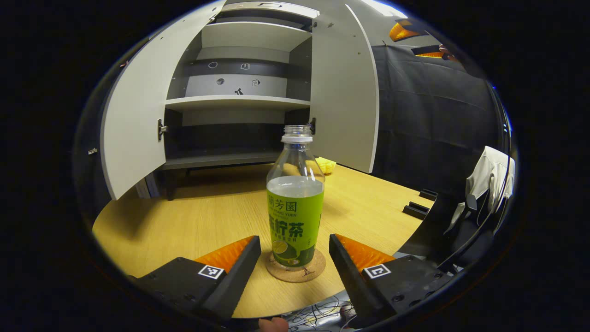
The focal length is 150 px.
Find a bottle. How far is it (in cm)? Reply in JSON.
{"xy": [296, 179], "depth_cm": 14.4}
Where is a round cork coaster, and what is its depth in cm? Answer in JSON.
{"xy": [308, 273], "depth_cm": 17.1}
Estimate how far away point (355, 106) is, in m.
0.307
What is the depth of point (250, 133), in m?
0.647
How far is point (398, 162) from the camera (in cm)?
101.2
